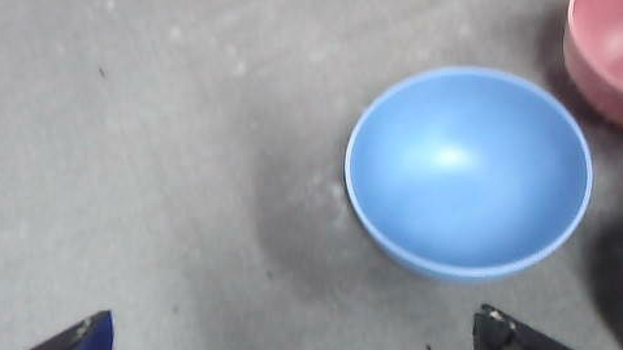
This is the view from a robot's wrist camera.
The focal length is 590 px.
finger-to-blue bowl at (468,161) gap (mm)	341
